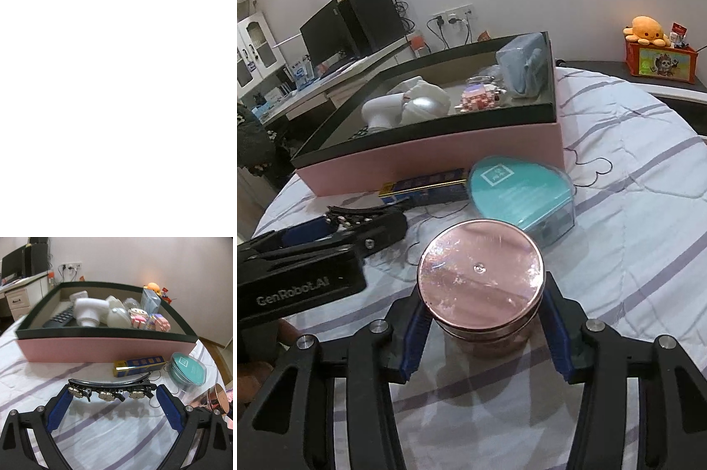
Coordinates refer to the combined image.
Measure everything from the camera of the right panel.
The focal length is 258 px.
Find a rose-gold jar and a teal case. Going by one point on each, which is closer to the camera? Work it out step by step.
Rose-gold jar: pixel (481, 278), depth ≈ 9.2 cm
Teal case: pixel (521, 195), depth ≈ 13.9 cm
Compare the depths: 9.2 < 13.9
Closer: rose-gold jar
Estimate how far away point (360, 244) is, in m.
0.12
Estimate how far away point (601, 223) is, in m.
0.14
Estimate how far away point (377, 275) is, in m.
0.17
